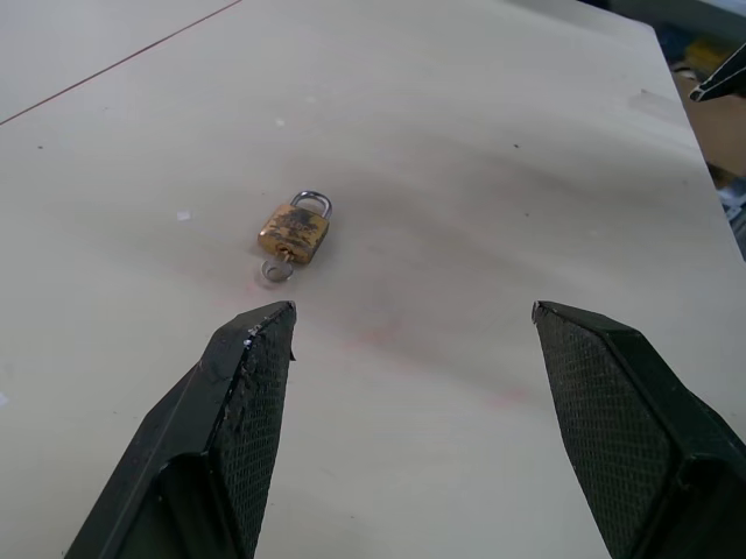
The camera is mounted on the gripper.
- Give the depth of the brass padlock relative to the camera. In centimetres, please.
- Close to 18.7cm.
- Quick check: width of the brass padlock, in centimetres?
- Maybe 2.3cm.
